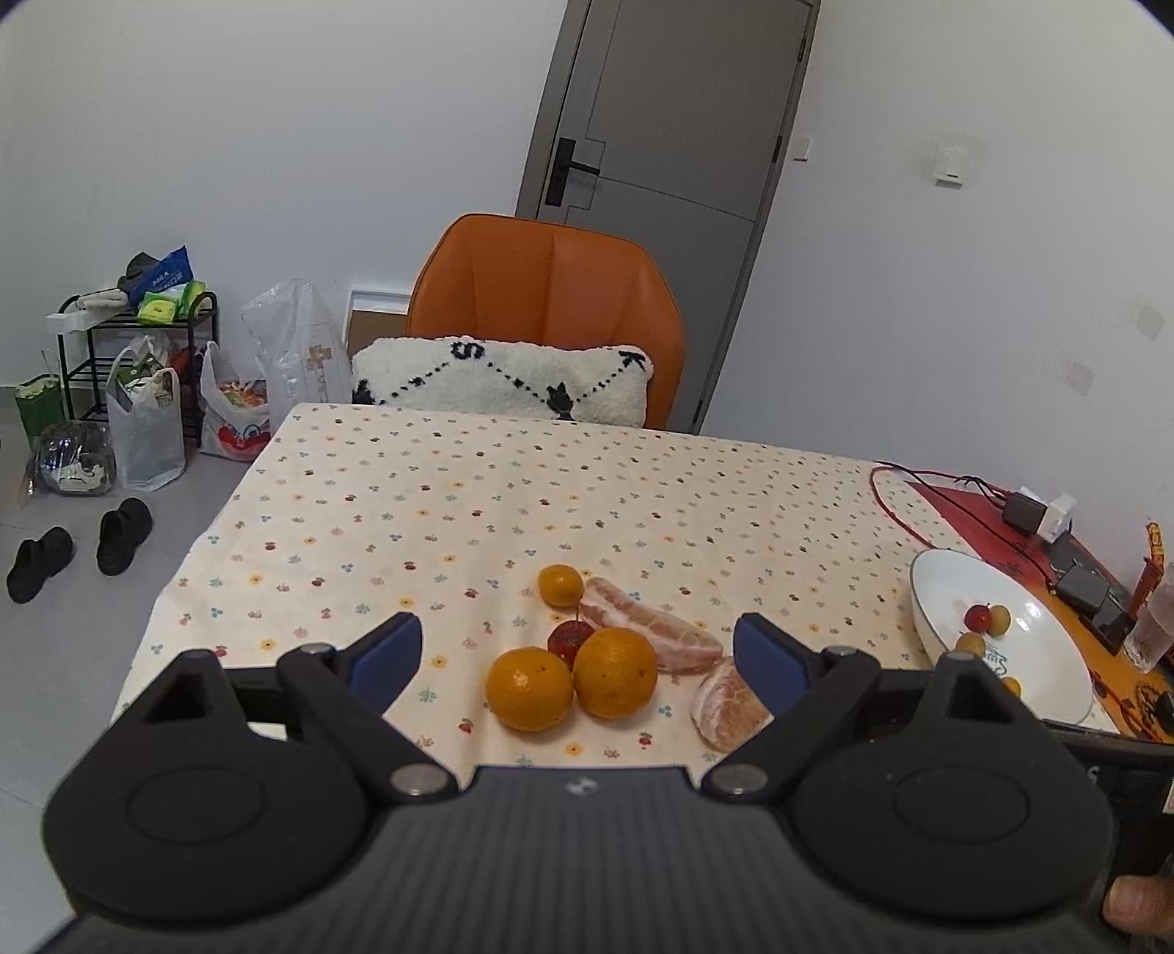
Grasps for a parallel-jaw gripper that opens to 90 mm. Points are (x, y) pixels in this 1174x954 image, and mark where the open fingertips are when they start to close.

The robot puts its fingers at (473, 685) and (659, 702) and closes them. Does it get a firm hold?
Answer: Yes

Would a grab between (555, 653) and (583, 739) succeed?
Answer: Yes

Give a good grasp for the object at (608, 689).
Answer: [[556, 644], [587, 748]]

